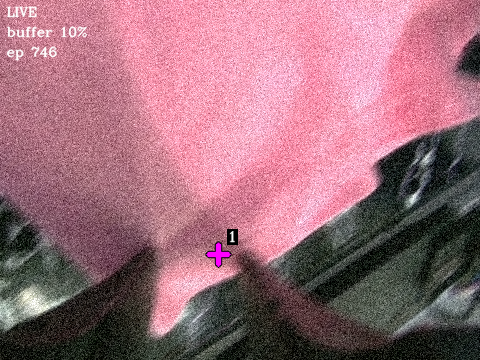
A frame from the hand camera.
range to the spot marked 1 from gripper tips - 11 millimeters.
